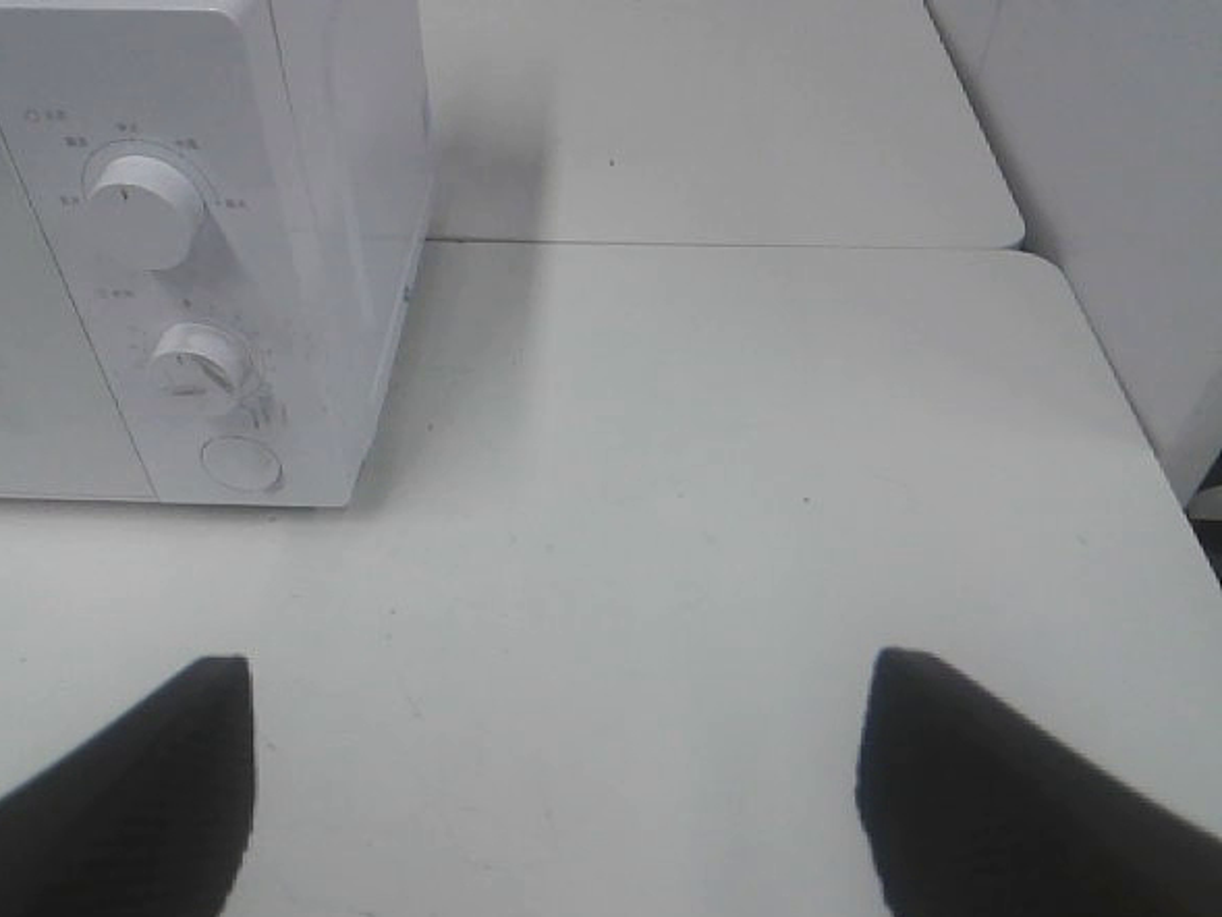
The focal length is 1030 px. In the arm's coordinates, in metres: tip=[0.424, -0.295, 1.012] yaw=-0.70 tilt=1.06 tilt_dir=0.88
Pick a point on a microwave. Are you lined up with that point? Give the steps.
Microwave: at (164, 202)
Spot straight below the gripper: below the image
Error right in the image ≈ -0.132 m
Error up in the image ≈ 0.244 m
Image right, in the arm's axes = (cos(yaw), sin(yaw)) = (cos(-0.70), sin(-0.70)) = (0.765, -0.644)
Image up, in the arm's axes = (-sin(yaw), cos(yaw)) = (0.644, 0.765)
Move = error right × image right + error up × image up = -0.132 × (0.765, -0.644) + 0.244 × (0.644, 0.765) = (0.056, 0.272) m
New position = tip + move = (0.424, -0.295) + (0.056, 0.272) = (0.480, -0.023) m
Length of the move = √(0.056² + 0.272²) = 0.278 m
Lined up (within 0.02 m)? 0.278 ≥ 0.02, so no
